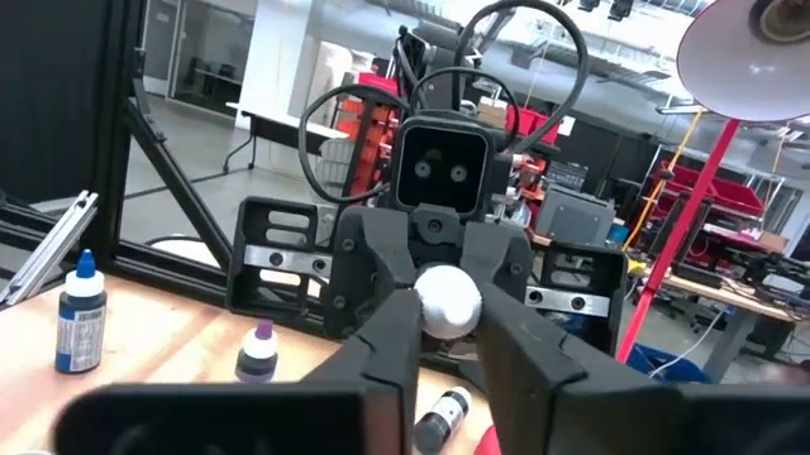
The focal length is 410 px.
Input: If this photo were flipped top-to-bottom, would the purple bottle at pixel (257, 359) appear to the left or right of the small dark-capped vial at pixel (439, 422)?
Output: left
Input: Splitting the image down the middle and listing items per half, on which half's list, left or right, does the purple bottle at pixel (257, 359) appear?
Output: left
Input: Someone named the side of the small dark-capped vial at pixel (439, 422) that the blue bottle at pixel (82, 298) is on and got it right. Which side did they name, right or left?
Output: left
